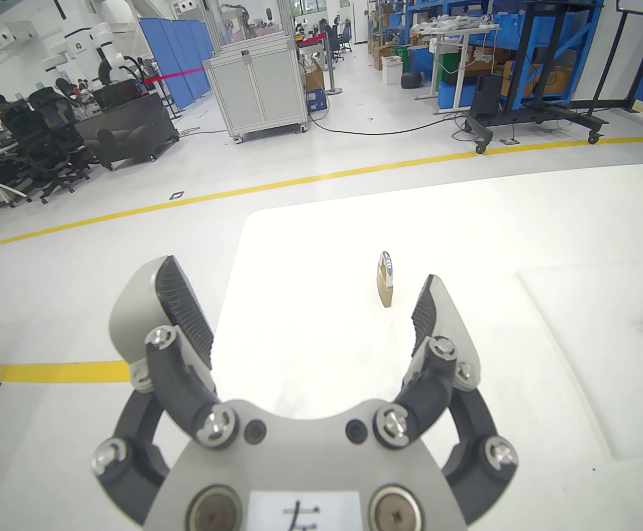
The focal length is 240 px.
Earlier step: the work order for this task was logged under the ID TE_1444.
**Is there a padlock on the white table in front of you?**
Yes, there is.

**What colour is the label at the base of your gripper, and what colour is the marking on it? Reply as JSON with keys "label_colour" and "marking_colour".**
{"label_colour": "white", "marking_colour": "black"}

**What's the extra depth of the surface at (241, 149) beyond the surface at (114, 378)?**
1.73 meters

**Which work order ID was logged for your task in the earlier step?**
TE_1444

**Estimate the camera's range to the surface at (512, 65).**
2.09 meters

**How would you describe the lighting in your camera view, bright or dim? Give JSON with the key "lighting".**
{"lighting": "bright"}

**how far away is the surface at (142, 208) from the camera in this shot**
2.12 meters

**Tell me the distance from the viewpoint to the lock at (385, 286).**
0.26 meters

